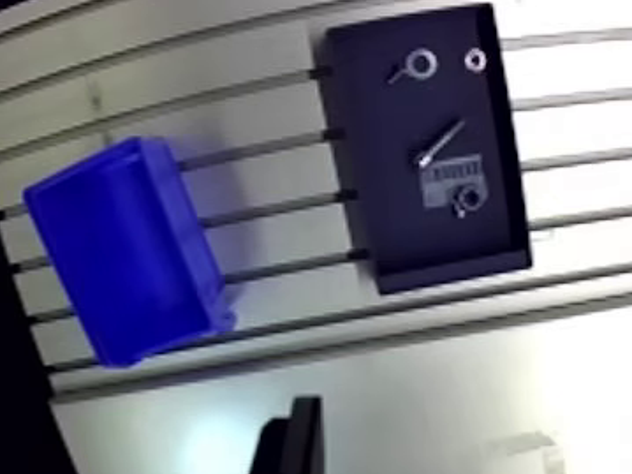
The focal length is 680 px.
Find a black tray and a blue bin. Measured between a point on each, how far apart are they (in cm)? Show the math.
Black tray: at (393, 222), depth ≈ 53.4 cm
Blue bin: at (129, 249), depth ≈ 53.7 cm
Offset in the image plane ≈ 22.0 cm
Depth offset = 53.7 - 53.4 = 0.3 cm
Straight-line distance = sqrt(offset in the image plane^2 + depth offset^2) = sqrt(22.0^2 + 0.3^2) = 22.0 cm
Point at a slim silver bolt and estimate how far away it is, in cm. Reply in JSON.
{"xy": [440, 141], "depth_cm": 50.3}
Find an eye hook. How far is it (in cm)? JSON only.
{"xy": [419, 66], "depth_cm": 48.9}
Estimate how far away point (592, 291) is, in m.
0.563
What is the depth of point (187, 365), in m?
0.580
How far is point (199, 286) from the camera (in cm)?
48.8
